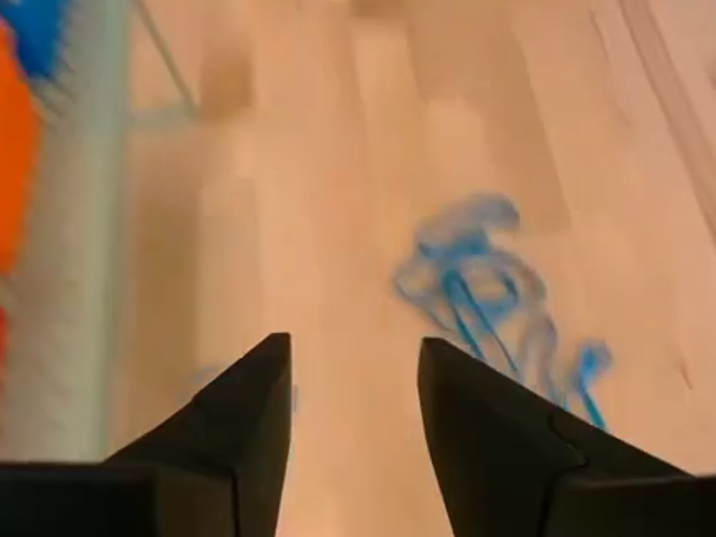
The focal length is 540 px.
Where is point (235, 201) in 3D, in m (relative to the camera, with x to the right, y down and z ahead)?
(-0.097, -0.052, 0.416)

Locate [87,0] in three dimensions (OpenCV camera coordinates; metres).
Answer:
(-0.159, -0.158, 0.301)

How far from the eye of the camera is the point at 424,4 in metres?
0.495

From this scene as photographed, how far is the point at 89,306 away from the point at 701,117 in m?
0.468

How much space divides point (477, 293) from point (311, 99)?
0.693ft

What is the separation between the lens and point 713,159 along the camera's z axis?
43.7 centimetres

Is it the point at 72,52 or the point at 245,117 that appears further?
the point at 245,117

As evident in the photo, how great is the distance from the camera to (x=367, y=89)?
45.9 centimetres

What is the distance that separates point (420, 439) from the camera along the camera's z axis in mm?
353

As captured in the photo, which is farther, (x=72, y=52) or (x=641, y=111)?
(x=641, y=111)

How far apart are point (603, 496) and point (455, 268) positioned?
13.72 inches

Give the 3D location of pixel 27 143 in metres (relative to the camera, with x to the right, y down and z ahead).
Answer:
(-0.158, -0.060, 0.242)

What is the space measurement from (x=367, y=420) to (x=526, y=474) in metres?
0.299

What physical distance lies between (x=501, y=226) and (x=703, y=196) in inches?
5.96

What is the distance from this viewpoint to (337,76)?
464 mm

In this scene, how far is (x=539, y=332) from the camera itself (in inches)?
15.05

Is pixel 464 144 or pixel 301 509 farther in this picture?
pixel 464 144

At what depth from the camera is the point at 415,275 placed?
0.396 metres

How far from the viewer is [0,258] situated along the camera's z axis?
0.219 m

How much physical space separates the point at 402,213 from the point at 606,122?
0.182 meters

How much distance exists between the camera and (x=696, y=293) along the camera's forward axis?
396mm
